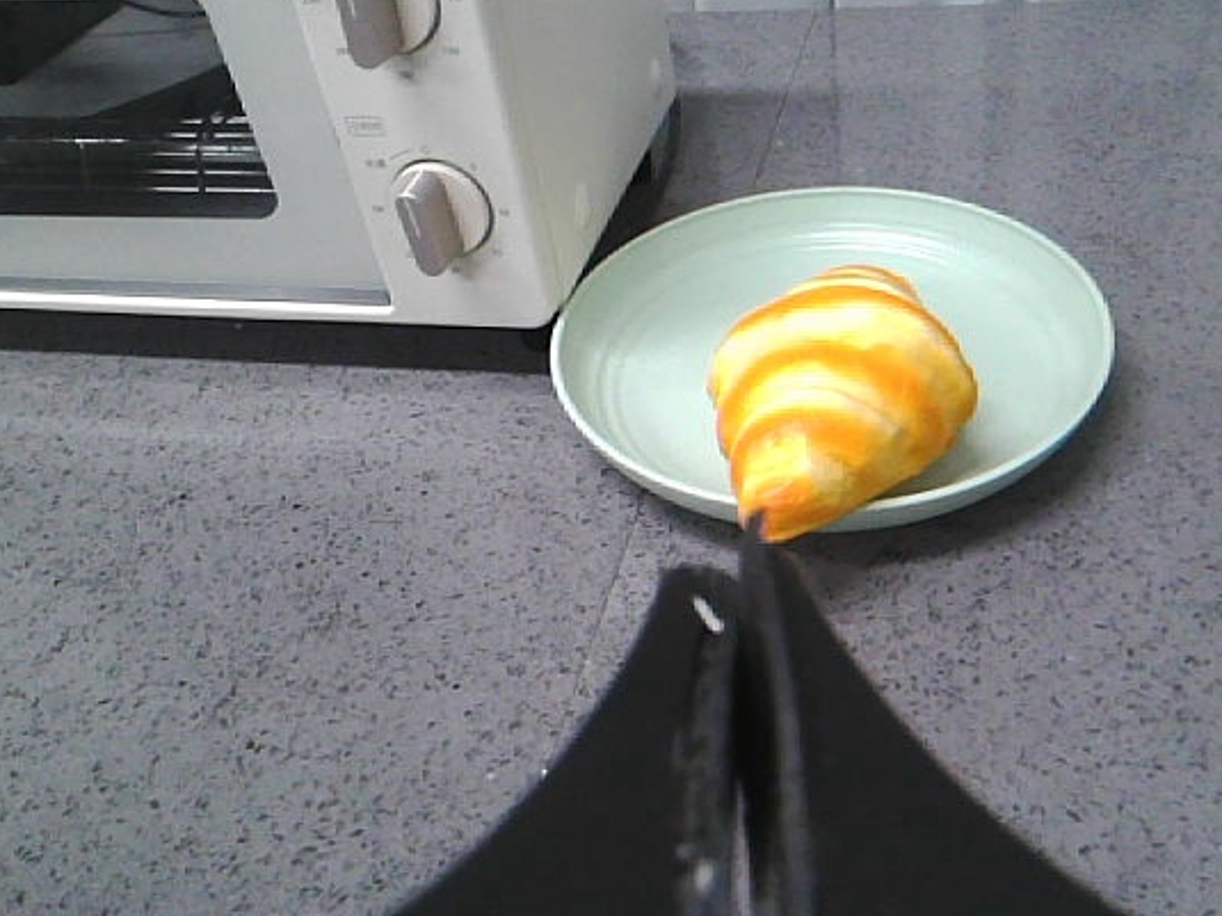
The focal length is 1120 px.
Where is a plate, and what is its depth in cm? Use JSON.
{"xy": [640, 327], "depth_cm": 43.5}
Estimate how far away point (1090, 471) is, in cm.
36.3
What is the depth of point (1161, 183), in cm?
50.8
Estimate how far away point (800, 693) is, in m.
0.086
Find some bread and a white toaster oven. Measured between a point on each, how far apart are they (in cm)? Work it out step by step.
Bread: pixel (843, 389), depth ≈ 31.6 cm
White toaster oven: pixel (325, 69), depth ≈ 36.5 cm
Offset across the image ≈ 19.1 cm
Depth offset = 36.5 - 31.6 = 4.9 cm
Total distance = √(offset across the image² + depth offset²) = √(19.1² + 4.9²) = 19.7 cm
